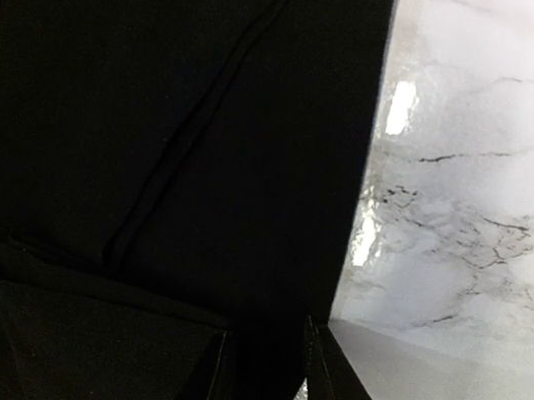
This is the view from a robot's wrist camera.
In the left-right direction, how far is the black garment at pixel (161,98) from the fingers? To line the gripper up with the black garment, it needs to move 3.5 cm left.
how far is the black garment off the gripper line vertically in the hand cam The TCP, moving up or down in the tool frame to center on the black garment, needs to go 5.9 cm up.
If the gripper moves 3.4 cm in the direction it points, is it still short of the black garment, or not? Yes.
